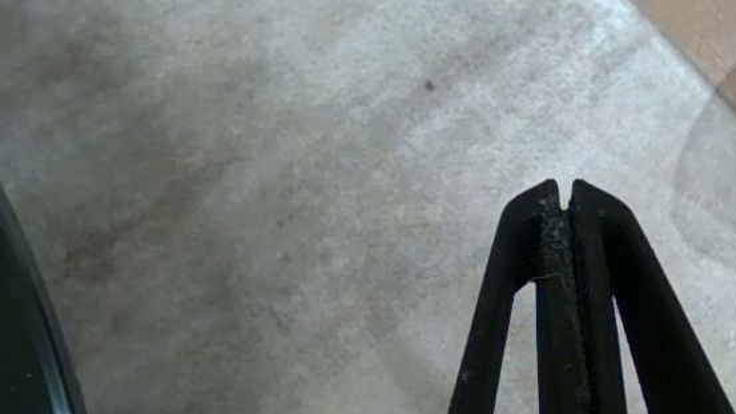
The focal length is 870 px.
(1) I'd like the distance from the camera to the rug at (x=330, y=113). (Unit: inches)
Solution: 31.3
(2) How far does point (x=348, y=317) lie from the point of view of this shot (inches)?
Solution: 29.0
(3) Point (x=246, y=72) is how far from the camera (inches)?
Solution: 32.3
